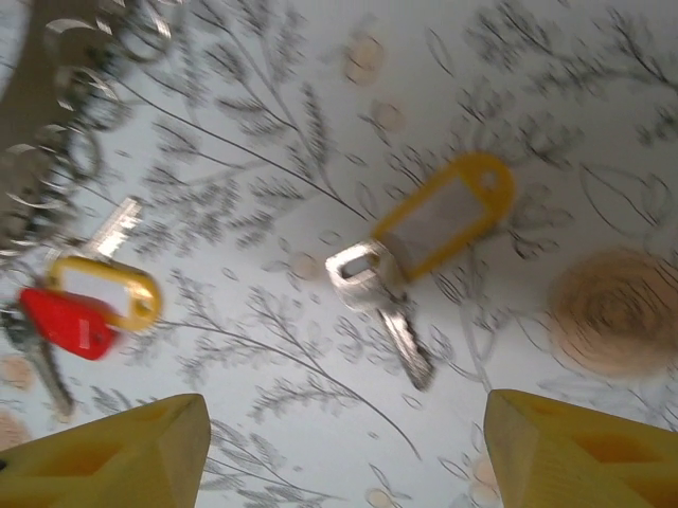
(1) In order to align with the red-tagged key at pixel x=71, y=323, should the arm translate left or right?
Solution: left
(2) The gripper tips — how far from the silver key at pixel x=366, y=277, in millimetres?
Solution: 51
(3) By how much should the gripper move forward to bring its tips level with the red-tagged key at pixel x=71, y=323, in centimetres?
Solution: 6.6
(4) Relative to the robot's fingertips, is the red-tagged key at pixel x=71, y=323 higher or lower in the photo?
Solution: higher
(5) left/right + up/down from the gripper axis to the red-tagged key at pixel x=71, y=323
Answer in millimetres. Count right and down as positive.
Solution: (-107, 21)
